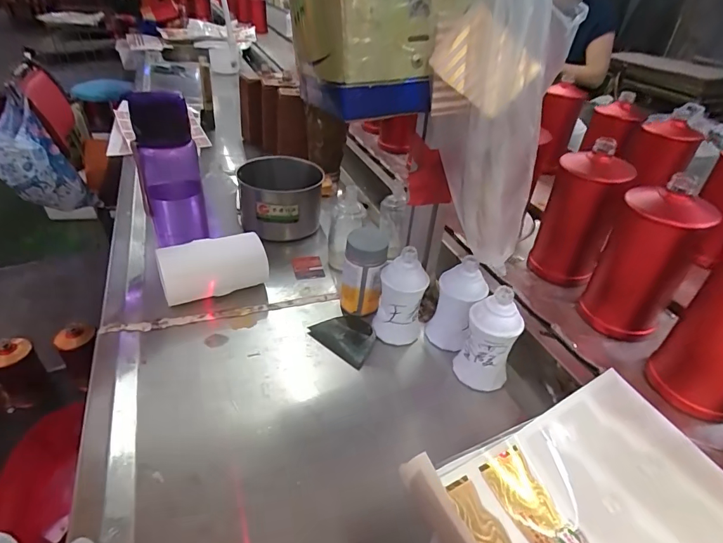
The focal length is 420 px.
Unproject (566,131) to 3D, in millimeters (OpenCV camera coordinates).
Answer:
(430, -294, 891)

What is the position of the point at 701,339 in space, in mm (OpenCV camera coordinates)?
(336, 67, 419)

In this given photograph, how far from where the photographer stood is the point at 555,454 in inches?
13.59

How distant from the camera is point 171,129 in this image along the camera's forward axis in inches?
20.70

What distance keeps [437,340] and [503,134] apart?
10.56 inches

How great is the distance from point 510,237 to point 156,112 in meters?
0.444

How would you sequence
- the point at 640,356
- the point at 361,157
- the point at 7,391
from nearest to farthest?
the point at 640,356 < the point at 361,157 < the point at 7,391

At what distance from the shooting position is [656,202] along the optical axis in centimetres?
45.9

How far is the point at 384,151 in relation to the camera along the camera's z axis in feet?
3.133

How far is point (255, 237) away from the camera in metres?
0.585

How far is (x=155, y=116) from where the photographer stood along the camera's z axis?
52.6cm

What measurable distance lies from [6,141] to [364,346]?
1.060 meters

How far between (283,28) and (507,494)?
82.38 inches

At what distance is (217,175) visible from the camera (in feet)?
2.090

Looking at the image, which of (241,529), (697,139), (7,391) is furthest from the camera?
(7,391)

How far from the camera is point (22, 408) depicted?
106.0cm

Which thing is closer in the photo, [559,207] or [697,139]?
[559,207]

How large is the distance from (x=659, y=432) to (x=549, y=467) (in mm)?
110

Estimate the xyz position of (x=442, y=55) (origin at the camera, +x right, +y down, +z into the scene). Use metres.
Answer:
(0.068, -0.181, 0.356)

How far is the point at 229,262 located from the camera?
555 mm

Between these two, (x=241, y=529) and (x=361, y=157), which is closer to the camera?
(x=241, y=529)

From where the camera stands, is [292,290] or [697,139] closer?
[292,290]

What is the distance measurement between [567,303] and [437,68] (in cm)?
36.8
